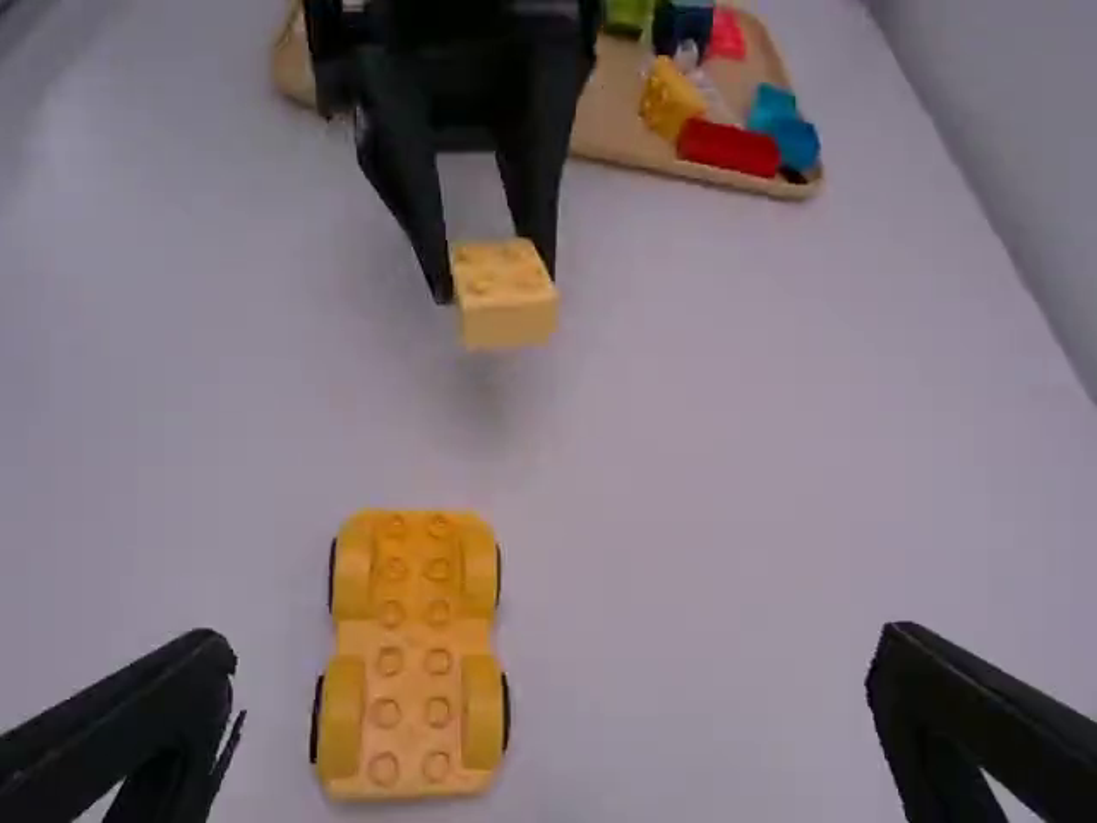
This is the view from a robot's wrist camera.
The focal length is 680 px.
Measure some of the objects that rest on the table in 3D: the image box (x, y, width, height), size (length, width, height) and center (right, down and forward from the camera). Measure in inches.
1. yellow toy car base: [310, 509, 199, 290]; [3.6, 2.3, 1.3]; [-1.8, 3.2, 9.1] in

